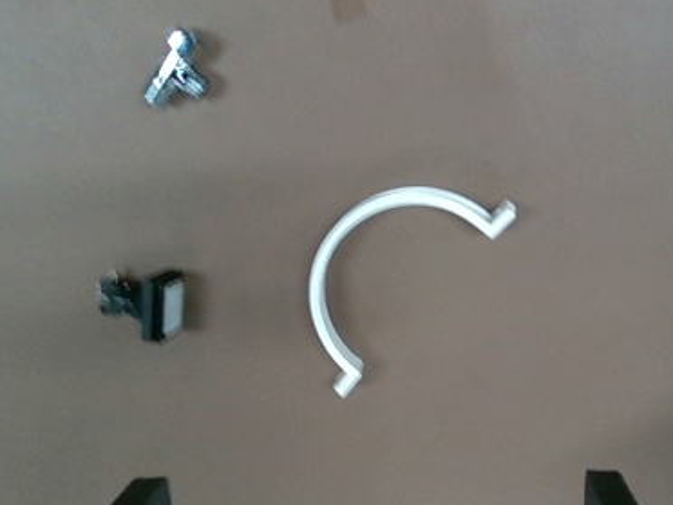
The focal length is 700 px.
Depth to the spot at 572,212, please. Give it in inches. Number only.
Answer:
20.1
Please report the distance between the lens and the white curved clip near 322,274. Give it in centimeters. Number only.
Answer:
54.0
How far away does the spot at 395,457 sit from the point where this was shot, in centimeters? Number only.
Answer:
58.4
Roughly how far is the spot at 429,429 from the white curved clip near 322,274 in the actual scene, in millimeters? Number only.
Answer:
158
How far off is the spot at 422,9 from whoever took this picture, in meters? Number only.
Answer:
0.489
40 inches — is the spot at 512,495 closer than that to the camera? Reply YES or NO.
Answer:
YES
